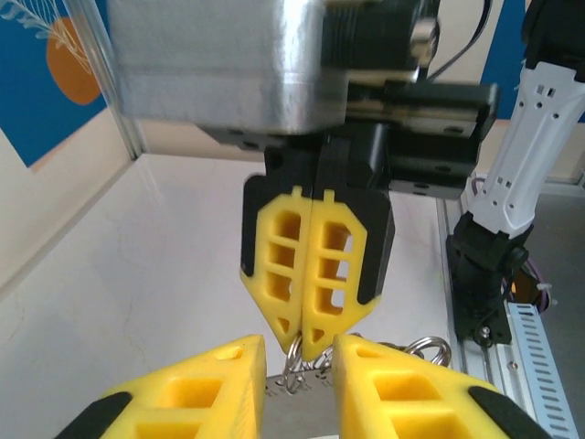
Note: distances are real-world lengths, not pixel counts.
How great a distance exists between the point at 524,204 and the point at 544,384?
229 mm

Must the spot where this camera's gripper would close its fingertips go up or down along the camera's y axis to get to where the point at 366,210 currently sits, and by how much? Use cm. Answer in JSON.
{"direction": "up", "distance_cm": 3.7}

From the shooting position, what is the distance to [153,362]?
49.6 cm

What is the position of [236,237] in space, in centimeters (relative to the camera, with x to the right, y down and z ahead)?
(-10.5, 3.4, 66.8)

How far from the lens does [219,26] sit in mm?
61

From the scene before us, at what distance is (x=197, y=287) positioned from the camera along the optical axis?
58.8cm

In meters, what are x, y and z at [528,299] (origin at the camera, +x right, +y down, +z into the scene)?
(0.354, 0.121, 0.535)

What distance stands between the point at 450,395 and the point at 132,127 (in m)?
0.955

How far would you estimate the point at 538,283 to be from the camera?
0.543 meters

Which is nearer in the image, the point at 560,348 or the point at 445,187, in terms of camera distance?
the point at 445,187

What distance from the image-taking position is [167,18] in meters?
0.065

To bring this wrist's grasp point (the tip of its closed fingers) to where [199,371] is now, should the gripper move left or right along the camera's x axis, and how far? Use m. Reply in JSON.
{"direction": "left", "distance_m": 0.020}

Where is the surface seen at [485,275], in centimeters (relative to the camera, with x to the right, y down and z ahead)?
(26.4, 7.8, 48.8)

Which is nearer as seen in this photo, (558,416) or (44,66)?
(558,416)

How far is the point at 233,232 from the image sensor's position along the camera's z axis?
67.9 centimetres

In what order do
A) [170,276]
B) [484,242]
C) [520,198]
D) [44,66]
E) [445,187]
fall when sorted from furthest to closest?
[44,66]
[170,276]
[484,242]
[520,198]
[445,187]

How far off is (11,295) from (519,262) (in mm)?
777

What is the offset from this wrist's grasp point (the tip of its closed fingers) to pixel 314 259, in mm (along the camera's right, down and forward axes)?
(6, -21, 30)

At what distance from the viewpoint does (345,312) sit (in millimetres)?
125

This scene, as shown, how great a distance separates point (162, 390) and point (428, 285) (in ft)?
1.824

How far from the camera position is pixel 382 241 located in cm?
11.6

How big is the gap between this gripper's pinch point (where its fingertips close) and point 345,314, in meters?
0.036

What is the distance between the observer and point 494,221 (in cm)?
44.1

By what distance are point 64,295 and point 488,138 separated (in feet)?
2.730

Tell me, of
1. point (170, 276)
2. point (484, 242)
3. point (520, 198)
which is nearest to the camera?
point (520, 198)

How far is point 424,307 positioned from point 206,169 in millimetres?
558

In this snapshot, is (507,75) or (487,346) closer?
(487,346)
